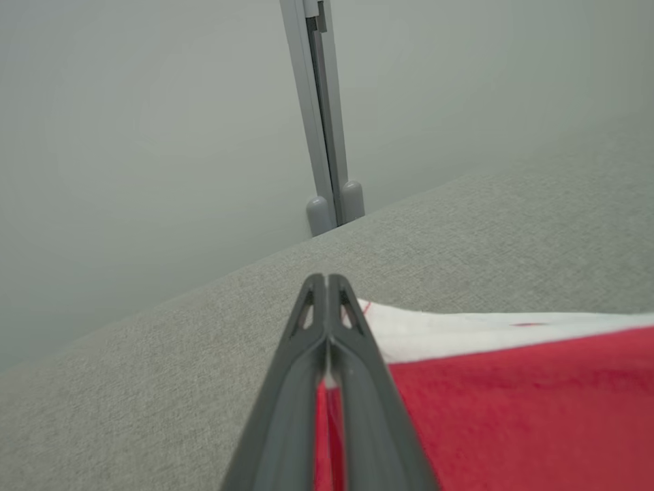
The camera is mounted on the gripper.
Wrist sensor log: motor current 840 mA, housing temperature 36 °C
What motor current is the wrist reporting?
The motor current is 840 mA.
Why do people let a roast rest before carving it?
Resting lets the juices settle back into the meat so fewer run out when it is cut.
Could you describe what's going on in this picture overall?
A dark grey gripper with its fingertips close together points out over a speckled grey, fabric-like surface. Red and white fabric lies beside and behind the fingers. In the background there is a plain pale grey-green wall or panel with a grey upright post.
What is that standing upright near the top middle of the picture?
It is a grey vertical post with rounded pieces at its foot.
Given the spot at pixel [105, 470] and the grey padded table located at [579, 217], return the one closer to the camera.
spot at pixel [105, 470]
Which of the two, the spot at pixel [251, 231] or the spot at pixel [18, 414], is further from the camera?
spot at pixel [251, 231]
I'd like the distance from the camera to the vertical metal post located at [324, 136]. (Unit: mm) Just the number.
538
